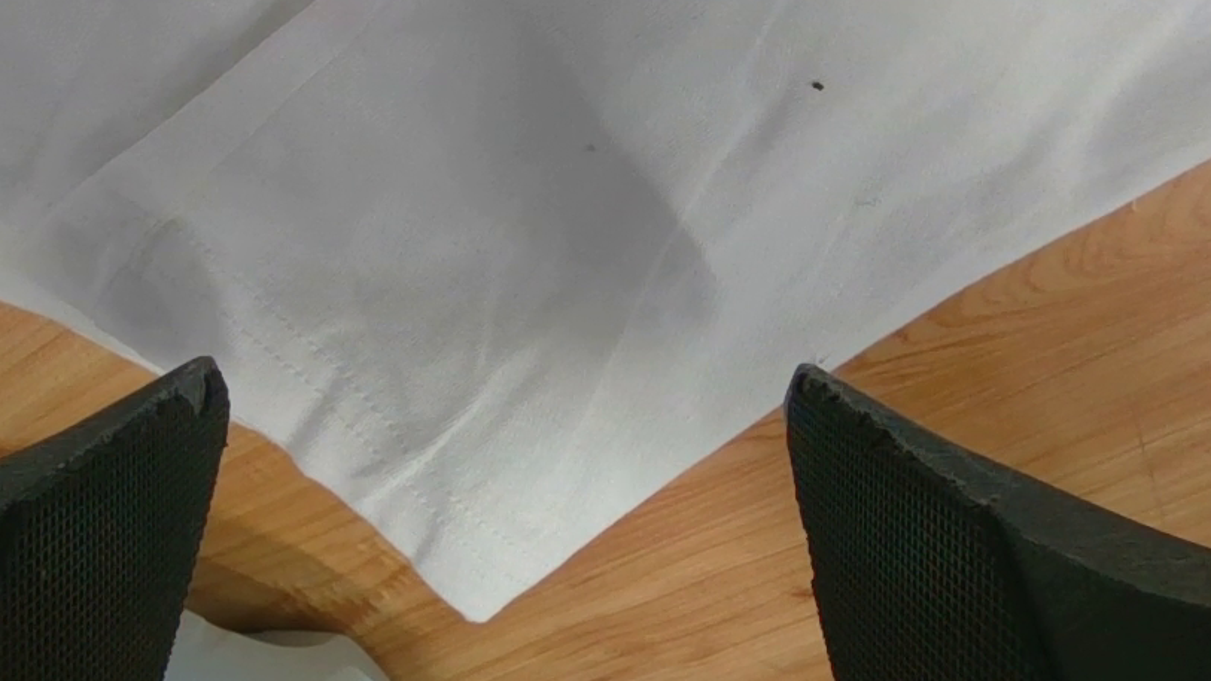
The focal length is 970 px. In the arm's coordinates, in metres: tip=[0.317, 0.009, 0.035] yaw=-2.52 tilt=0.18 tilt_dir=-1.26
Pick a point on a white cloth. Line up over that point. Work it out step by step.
White cloth: at (477, 67)
Going straight down, the gripper lands at: (496, 272)
Gap right in the image ≈ -0.002 m
Gap up in the image ≈ 0.040 m
Image right, in the arm's axes = (cos(yaw), sin(yaw)) = (cos(-2.52), sin(-2.52)) = (-0.813, -0.582)
Image up, in the arm's axes = (-sin(yaw), cos(yaw)) = (0.582, -0.813)
Move = gap right × image right + gap up × image up = -0.002 × (-0.813, -0.582) + 0.040 × (0.582, -0.813) = (0.025, -0.031) m
New position = tip + move = (0.317, 0.009) + (0.025, -0.031) = (0.342, -0.022) m
Distance to move = √(0.025² + (-0.031)²) = 0.040 m
Already lined up (within 0.02 m)? 0.040 ≥ 0.02, so no
